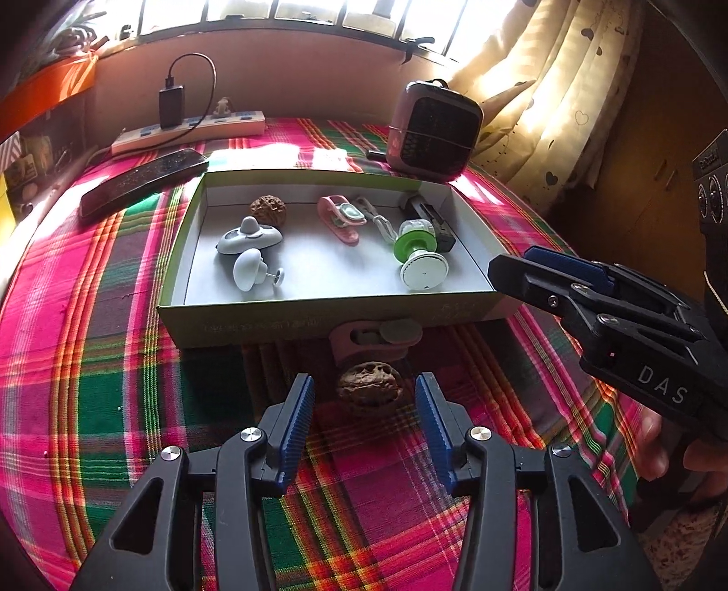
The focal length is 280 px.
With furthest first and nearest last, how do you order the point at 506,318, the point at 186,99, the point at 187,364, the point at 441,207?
the point at 186,99
the point at 441,207
the point at 506,318
the point at 187,364

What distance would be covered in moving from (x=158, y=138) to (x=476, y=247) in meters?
0.45

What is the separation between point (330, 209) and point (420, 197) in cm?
9.4

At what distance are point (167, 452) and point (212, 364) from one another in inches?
2.95

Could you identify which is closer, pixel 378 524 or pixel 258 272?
pixel 378 524

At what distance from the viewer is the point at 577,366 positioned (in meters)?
0.20

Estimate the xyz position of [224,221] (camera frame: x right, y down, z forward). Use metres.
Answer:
(-0.114, -0.071, 0.200)

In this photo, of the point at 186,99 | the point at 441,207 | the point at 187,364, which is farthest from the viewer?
the point at 186,99

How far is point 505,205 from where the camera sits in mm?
388

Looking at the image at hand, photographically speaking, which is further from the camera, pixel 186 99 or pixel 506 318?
pixel 186 99

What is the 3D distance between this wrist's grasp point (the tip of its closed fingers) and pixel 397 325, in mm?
38

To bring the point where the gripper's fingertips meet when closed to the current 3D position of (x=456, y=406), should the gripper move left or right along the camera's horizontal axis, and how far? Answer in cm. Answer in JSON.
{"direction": "right", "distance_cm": 3.3}

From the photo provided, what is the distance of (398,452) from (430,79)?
0.73 metres

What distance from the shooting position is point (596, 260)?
2.439 ft

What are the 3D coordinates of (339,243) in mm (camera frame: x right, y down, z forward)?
(-19, -51, 215)

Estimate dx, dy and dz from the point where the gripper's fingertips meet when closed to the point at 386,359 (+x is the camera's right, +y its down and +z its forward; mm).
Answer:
(12, -8, 17)

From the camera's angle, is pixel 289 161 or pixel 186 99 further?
pixel 186 99

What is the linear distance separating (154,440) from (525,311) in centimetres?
28.7

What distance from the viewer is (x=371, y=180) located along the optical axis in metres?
0.24

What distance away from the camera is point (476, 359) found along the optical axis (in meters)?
0.18

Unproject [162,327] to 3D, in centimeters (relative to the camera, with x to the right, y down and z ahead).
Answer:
(-12.0, 1.1, 13.6)

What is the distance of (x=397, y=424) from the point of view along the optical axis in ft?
0.45

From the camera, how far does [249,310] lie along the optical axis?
0.397ft

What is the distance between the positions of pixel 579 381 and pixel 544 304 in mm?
159

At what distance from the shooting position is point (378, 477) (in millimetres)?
119

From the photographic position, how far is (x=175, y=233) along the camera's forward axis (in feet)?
0.60

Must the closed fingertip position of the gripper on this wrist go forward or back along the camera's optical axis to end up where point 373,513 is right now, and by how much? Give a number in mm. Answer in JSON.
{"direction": "back", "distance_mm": 25}
